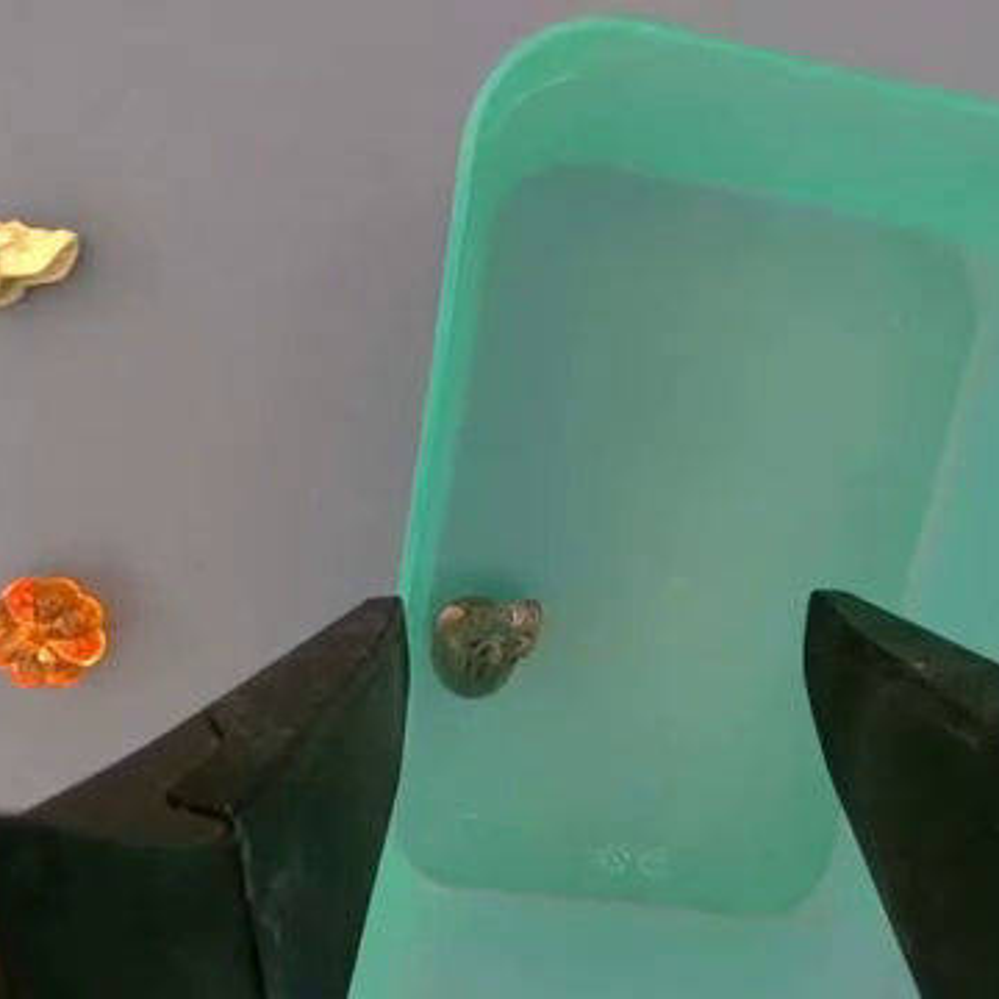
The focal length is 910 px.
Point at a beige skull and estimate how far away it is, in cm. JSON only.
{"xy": [6, 262], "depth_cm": 16.5}
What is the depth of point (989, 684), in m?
0.08
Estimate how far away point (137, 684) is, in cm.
19.6
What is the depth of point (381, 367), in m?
0.19
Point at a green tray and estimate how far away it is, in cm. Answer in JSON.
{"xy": [800, 362], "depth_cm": 19.5}
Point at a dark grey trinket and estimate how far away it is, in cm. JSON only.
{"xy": [484, 645], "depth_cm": 19.5}
